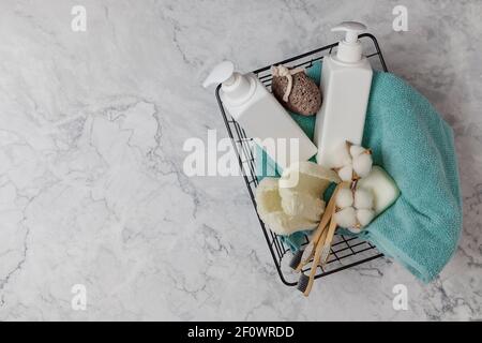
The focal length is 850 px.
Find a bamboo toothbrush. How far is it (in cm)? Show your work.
Pixel: (315, 237)
Edges: (295, 270), (340, 184)
Size in pixels = sqrt((340 - 295)^2 + (270 - 184)^2) = 97 px
True size ≈ 13.8 cm
Distance = focal length * true size / size in pixels = 850 * 13.8 / 97 = 120.9 cm
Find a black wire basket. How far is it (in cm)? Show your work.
Pixel: (245, 160)
Edges: (292, 57), (316, 278)
Size in pixels = sqrt((316 - 292)^2 + (278 - 57)^2) = 222 px
True size ≈ 36.3 cm
Distance = focal length * true size / size in pixels = 850 * 36.3 / 222 = 139.0 cm
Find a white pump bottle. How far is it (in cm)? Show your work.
Pixel: (343, 94)
Edges: (330, 167), (355, 21)
Size in pixels = sqrt((355 - 330)^2 + (167 - 21)^2) = 148 px
True size ≈ 20.6 cm
Distance = focal length * true size / size in pixels = 850 * 20.6 / 148 = 118.3 cm
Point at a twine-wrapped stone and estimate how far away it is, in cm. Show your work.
Pixel: (296, 90)
Edges: (271, 68), (317, 110)
Size in pixels = sqrt((317 - 271)^2 + (110 - 68)^2) = 62 px
True size ≈ 8.8 cm
Distance = focal length * true size / size in pixels = 850 * 8.8 / 62 = 120.6 cm
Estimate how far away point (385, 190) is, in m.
1.194
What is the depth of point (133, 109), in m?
1.418
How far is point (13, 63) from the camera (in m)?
1.421
